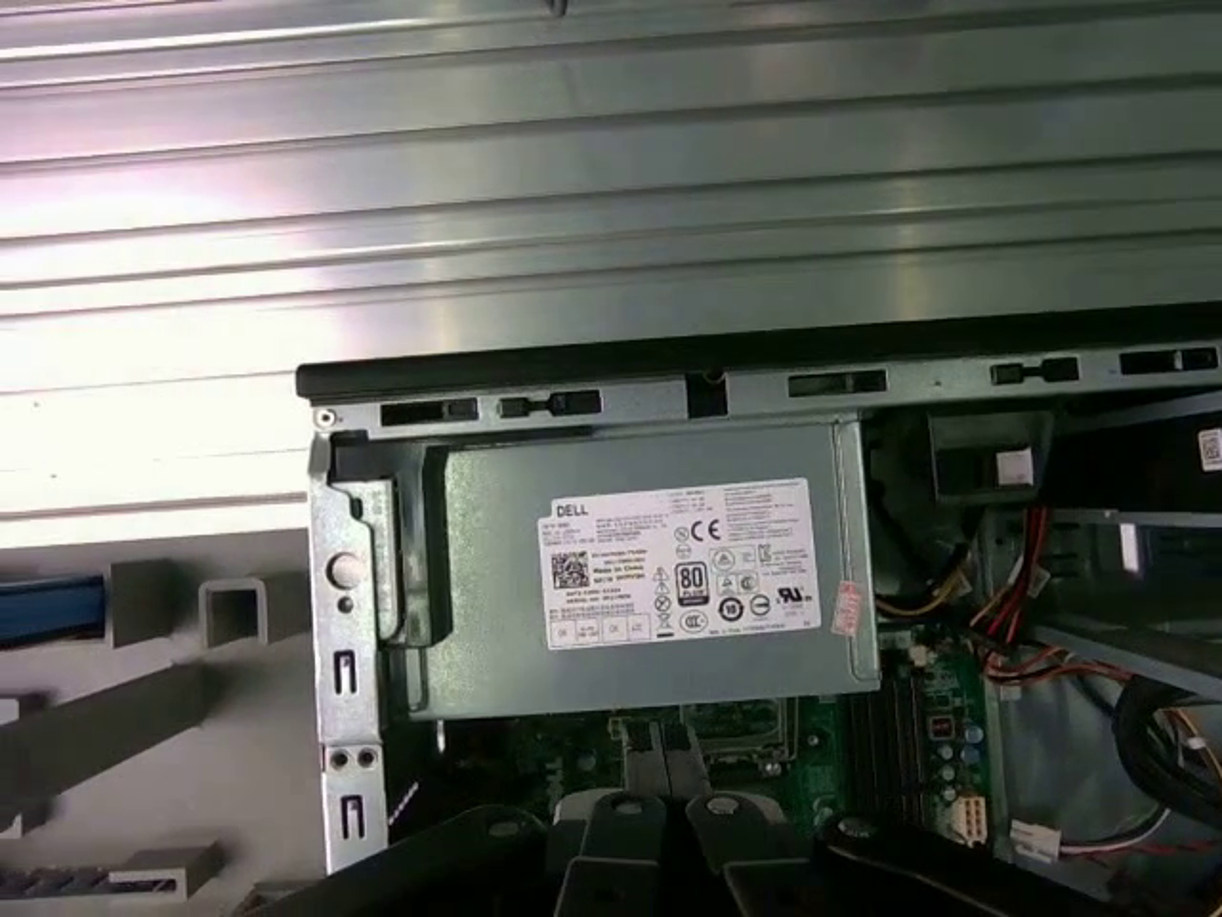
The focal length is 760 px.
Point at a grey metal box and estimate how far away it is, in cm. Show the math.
Location: (493, 667)
Opposite edges: (451, 579), (867, 551)
Span in pixels = sqrt((867 - 451)^2 + (579 - 551)^2) = 417 px
True span: about 11.8 cm
Distance from the camera = focal length * true span / span in pixels = 760 * 11.8 / 417 = 21.5 cm
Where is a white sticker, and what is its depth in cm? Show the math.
Location: (690, 562)
Opposite edges: (543, 575), (814, 553)
Span in pixels = sqrt((814 - 543)^2 + (575 - 553)^2) = 272 px
True span: about 7.7 cm
Distance from the camera = focal length * true span / span in pixels = 760 * 7.7 / 272 = 21.5 cm
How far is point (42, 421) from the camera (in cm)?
38.0
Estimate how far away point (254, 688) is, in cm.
36.8
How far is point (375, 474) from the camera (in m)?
0.206
